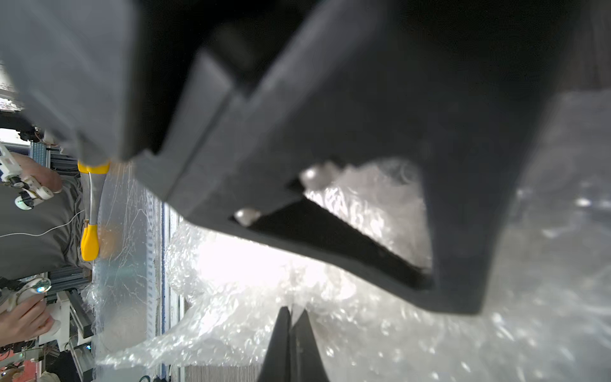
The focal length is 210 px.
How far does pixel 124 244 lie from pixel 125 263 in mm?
38

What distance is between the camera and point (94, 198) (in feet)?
1.79

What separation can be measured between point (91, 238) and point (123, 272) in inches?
8.32

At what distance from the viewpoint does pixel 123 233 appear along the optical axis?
0.46 meters

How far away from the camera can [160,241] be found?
0.34 metres

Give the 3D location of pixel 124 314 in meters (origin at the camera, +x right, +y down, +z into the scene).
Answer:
(-0.358, 0.237, 0.447)

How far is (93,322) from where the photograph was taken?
23.50 inches

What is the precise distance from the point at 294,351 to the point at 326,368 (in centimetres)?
4.5

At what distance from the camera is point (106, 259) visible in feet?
1.77

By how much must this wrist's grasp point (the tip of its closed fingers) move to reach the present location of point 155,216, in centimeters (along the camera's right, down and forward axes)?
(-22.9, -1.5, 25.5)

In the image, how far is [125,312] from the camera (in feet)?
1.45

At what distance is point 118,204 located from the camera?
488 millimetres

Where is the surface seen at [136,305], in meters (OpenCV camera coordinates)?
(-0.299, 0.198, 0.402)

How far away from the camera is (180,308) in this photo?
0.972 feet

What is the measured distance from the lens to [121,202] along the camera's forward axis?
0.48 meters

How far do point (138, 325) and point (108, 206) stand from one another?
0.31 meters

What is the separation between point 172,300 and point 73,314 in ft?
2.19

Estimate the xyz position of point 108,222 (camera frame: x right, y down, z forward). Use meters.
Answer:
(-0.471, 0.069, 0.538)

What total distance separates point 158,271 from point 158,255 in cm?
2.4
